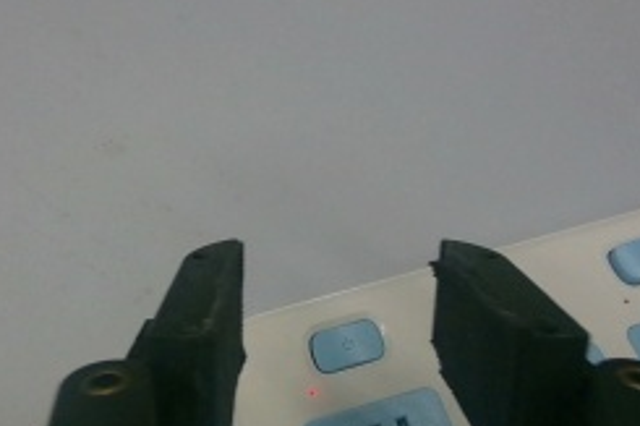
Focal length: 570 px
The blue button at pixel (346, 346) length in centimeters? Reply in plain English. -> 1.7 cm end to end.
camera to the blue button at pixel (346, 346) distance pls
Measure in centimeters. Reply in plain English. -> That's 14.3 cm.
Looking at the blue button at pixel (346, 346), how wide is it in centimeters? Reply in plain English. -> My estimate is 1.1 cm.
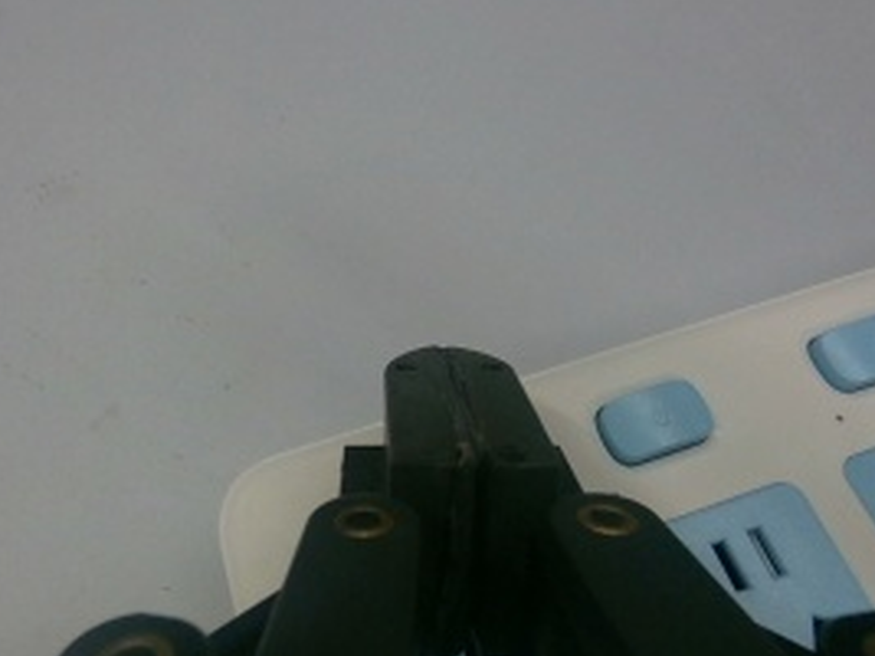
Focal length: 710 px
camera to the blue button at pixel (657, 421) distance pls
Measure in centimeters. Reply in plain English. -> That's 11.8 cm.
